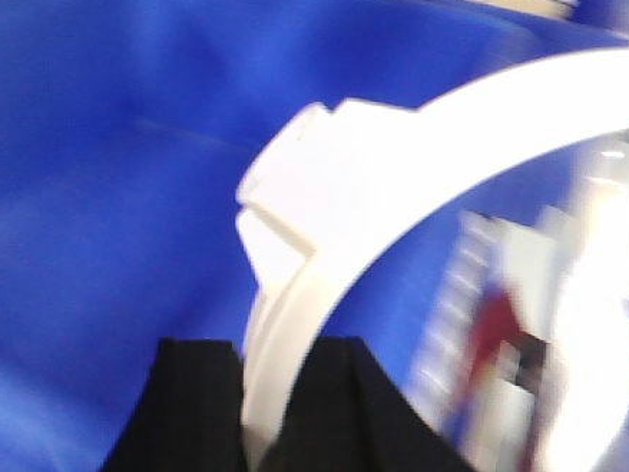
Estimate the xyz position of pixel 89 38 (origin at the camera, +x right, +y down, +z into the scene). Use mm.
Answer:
(-166, -146, 510)

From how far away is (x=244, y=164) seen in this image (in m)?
0.590

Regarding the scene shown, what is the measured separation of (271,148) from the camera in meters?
0.121

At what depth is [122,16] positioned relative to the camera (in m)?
0.540

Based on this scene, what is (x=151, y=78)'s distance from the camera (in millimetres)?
598

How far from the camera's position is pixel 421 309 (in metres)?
0.283

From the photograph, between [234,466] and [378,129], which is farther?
[378,129]

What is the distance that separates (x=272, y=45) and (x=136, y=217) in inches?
6.89

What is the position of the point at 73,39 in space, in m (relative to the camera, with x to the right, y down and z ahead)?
(-0.172, -0.140, 0.493)

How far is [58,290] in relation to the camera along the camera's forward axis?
0.443 m

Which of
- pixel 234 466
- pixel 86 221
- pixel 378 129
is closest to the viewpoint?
pixel 234 466

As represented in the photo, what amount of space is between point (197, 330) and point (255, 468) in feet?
1.133

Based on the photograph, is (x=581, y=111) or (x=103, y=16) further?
(x=103, y=16)

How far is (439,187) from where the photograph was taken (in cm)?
9.6

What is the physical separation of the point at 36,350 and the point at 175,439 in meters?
0.355

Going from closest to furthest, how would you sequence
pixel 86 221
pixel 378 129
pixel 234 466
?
1. pixel 234 466
2. pixel 378 129
3. pixel 86 221

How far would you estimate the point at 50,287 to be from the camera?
0.444 metres

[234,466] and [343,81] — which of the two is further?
[343,81]

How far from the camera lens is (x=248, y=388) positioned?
0.323 feet

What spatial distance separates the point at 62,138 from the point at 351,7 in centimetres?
23.4

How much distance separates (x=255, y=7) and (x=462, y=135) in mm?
482

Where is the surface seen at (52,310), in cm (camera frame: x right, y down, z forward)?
(-16.1, 4.6, 43.1)

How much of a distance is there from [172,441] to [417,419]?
1.18 inches
